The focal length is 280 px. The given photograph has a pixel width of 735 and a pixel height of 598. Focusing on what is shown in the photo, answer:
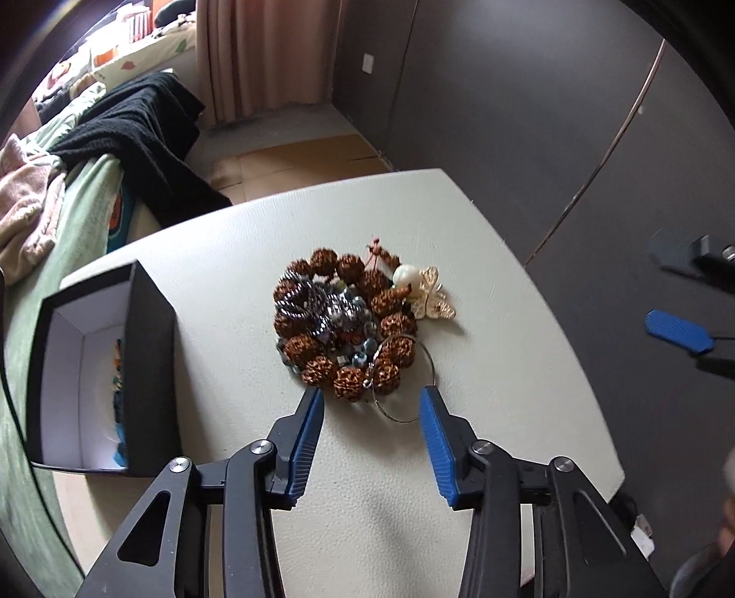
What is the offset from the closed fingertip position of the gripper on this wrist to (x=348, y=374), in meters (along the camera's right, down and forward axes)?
(-0.010, -0.007, 0.009)

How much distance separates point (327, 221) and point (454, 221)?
11.0 centimetres

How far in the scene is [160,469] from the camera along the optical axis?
95 millimetres

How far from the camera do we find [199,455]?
127mm

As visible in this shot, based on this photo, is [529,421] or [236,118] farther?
[236,118]

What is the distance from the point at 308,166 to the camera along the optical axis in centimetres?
93.4

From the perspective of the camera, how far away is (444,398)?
0.532 ft

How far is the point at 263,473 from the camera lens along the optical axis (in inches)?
2.71

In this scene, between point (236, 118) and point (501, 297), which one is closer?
point (501, 297)

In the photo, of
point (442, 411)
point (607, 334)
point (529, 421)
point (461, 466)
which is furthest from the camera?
point (607, 334)

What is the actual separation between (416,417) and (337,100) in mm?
1593

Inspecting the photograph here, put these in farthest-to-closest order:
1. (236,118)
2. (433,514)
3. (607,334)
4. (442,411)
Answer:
(236,118) → (607,334) → (433,514) → (442,411)

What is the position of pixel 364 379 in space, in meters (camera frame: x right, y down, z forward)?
(-0.003, 0.030, 0.139)

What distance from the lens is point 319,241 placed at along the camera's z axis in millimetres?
205

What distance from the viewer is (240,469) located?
6.5 cm

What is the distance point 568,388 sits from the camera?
0.17 metres

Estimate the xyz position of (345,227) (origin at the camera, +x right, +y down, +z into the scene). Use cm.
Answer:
(-2.0, -7.2, 21.4)

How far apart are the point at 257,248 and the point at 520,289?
208mm

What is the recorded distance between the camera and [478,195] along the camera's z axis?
63.8 centimetres

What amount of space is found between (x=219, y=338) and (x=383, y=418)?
0.369 ft

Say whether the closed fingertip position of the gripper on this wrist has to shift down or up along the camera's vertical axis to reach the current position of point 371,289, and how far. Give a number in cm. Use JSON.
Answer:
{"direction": "up", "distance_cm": 5.4}

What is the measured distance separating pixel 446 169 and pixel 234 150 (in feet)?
2.94

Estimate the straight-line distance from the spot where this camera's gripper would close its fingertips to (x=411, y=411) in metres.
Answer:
0.04

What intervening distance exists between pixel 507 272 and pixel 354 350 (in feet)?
0.48

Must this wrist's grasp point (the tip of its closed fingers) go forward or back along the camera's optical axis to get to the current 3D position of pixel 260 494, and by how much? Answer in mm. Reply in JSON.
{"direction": "back", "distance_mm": 72}

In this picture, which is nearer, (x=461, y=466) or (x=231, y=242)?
(x=461, y=466)

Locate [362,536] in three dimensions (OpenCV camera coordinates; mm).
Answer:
(-4, 116, 119)
